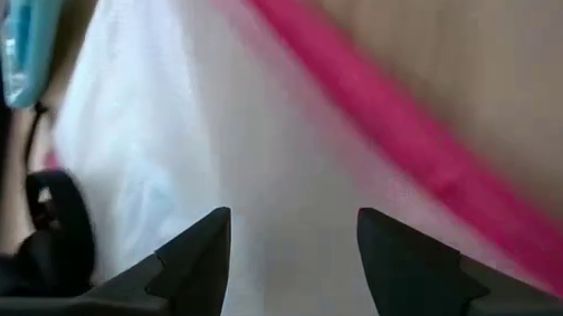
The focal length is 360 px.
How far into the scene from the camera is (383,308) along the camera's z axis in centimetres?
8.9

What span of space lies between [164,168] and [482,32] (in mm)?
154

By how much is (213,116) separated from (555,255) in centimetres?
14.0

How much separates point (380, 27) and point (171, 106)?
115mm

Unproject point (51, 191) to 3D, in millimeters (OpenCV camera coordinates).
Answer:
(-151, 22, 229)

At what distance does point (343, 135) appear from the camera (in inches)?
5.40

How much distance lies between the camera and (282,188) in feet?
0.489

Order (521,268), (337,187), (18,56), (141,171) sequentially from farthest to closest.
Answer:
(18,56)
(141,171)
(337,187)
(521,268)

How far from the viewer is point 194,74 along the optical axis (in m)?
0.188

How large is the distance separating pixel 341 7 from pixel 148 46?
0.409 feet

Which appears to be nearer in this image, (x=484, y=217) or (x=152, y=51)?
(x=484, y=217)

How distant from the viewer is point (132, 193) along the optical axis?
20.6 centimetres

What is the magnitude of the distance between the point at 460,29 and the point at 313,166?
0.069 metres

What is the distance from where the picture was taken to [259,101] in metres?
0.162

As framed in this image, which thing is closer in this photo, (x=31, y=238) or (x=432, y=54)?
(x=432, y=54)

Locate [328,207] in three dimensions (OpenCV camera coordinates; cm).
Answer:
(1.8, 1.8, 13.6)

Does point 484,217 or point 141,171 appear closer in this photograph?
point 484,217

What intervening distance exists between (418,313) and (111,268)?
0.196 m

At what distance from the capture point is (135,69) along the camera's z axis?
0.220m

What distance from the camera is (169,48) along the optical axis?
20.3 centimetres

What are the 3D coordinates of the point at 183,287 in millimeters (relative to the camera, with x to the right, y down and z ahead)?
(-16, 22, 60)

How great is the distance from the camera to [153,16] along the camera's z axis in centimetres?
21.5

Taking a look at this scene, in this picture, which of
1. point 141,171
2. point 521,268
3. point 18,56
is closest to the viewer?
point 521,268
